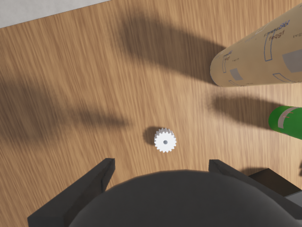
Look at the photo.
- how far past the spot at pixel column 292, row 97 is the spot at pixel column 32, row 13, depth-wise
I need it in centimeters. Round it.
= 79
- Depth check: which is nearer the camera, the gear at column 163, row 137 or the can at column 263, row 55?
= can
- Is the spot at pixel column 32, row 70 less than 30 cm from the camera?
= Yes
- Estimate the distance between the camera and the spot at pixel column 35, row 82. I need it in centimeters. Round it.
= 19
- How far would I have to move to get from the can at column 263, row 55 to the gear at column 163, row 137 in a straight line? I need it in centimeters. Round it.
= 14
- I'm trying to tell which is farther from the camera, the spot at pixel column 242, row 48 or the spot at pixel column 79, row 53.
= spot at pixel column 79, row 53
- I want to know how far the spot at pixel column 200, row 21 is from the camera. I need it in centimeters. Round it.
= 17
